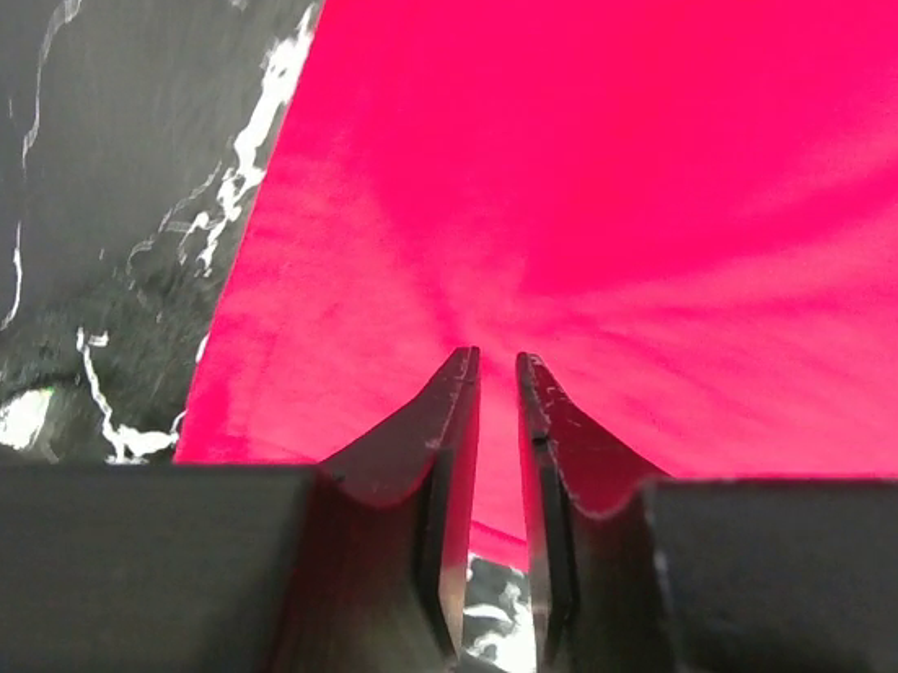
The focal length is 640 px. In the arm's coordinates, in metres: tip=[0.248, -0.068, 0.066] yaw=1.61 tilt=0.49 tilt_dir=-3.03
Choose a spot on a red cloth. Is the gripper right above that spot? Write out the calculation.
Red cloth: pixel (685, 147)
Where the gripper would land: (505, 285)
Offset right in the image ≈ 0.051 m
Offset up in the image ≈ 0.045 m
Image right, in the arm's axes = (cos(yaw), sin(yaw)) = (cos(1.61), sin(1.61)) = (-0.039, 0.999)
Image up, in the arm's axes = (-sin(yaw), cos(yaw)) = (-0.999, -0.039)
Move = offset right × image right + offset up × image up = 0.051 × (-0.039, 0.999) + 0.045 × (-0.999, -0.039) = (-0.047, 0.049) m
Goal = tip + move = (0.248, -0.068) + (-0.047, 0.049) = (0.201, -0.019) m
Length of the move = √((-0.047)² + 0.049²) = 0.068 m
Lined up (within 0.02 m)? 0.068 ≥ 0.02, so no
